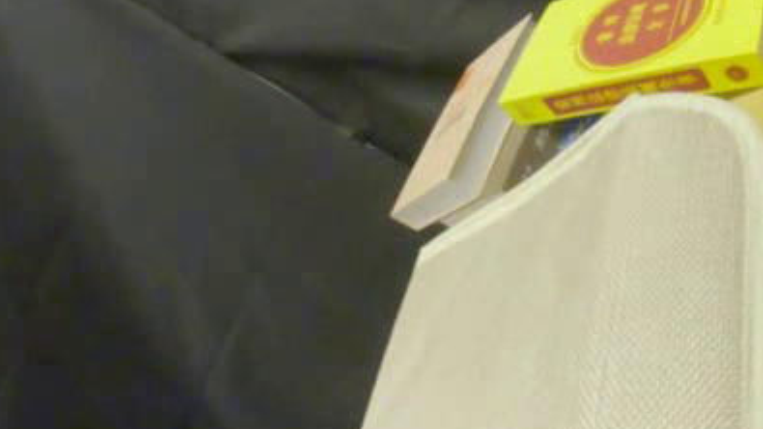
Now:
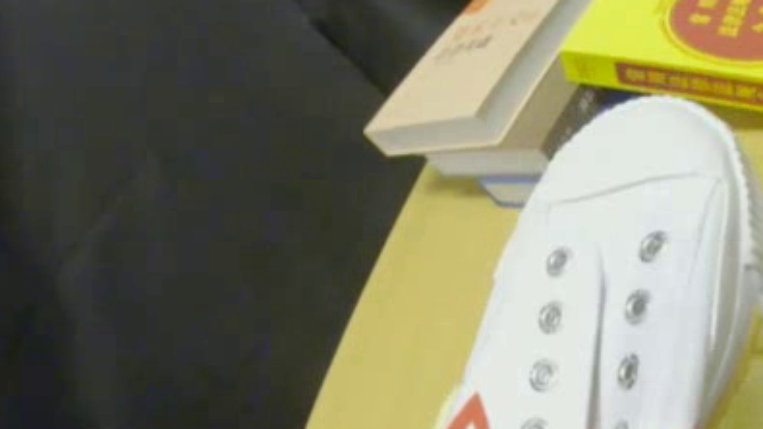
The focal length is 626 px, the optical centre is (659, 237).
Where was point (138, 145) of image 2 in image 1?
[236, 267]
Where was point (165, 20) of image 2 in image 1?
[225, 161]
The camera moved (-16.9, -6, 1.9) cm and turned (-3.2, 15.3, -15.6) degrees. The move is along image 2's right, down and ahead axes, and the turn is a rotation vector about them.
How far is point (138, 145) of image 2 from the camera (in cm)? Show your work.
Match in image 1: (236, 267)
Lens distortion: too large to triangulate
Estimated depth ≈ 64.7 cm
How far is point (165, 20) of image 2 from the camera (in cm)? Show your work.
Match in image 1: (225, 161)
Lens distortion: too large to triangulate
Estimated depth ≈ 64.4 cm
